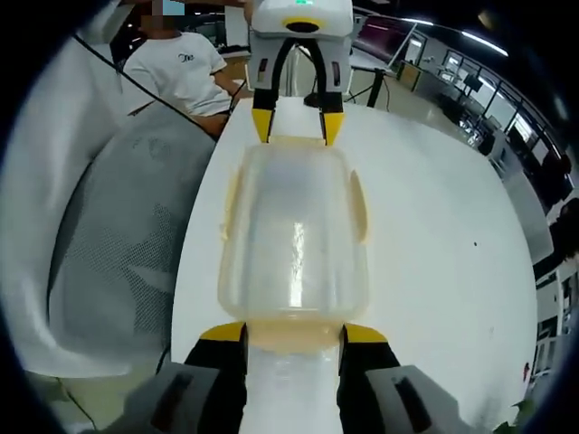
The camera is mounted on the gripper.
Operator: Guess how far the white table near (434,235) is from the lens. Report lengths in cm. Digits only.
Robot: 28.7
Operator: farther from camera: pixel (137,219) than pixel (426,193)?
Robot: No
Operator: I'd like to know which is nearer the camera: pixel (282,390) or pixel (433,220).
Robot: pixel (282,390)
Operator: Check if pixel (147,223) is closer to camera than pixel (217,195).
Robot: Yes
